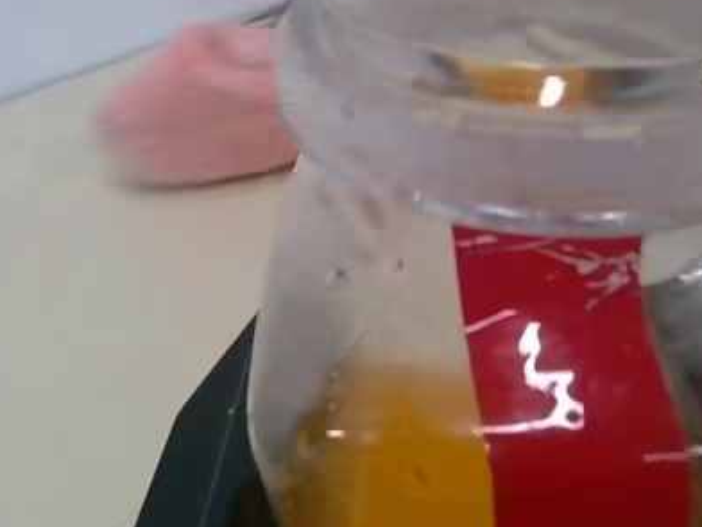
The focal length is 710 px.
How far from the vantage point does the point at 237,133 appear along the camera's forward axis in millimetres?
326

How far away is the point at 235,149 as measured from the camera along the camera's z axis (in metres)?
0.333

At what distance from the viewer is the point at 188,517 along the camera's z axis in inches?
2.50

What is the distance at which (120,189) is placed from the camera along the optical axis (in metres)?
0.372

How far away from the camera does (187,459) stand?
0.069 metres

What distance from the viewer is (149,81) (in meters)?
0.320

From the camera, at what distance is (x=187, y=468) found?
6.8cm

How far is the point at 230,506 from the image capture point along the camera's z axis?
6.4 centimetres
